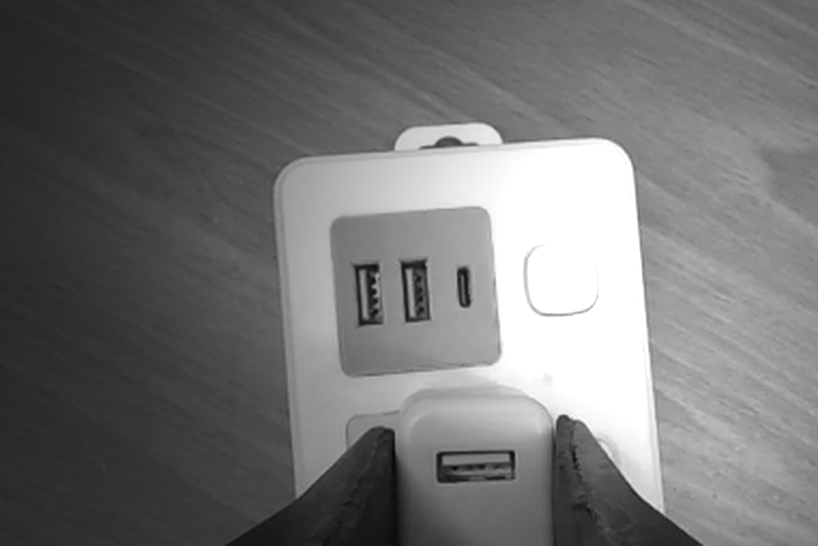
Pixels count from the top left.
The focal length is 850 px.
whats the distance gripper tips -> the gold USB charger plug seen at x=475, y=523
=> About 0.014 m
